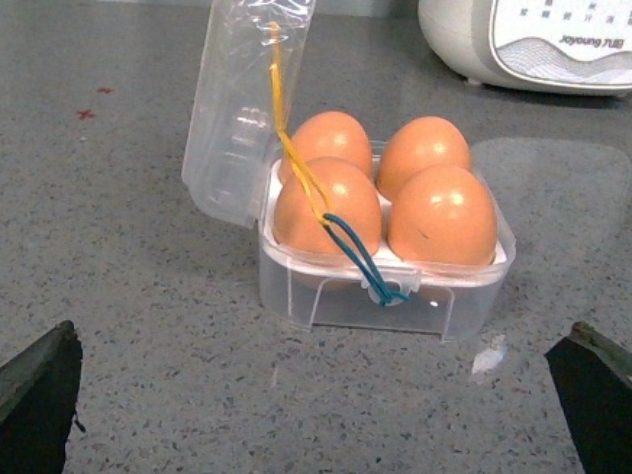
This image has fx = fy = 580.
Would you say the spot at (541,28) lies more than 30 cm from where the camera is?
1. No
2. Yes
2. Yes
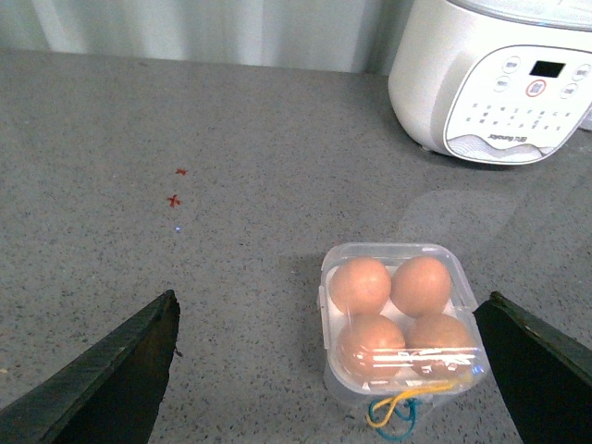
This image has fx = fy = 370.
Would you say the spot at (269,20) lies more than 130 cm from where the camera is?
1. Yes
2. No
2. No
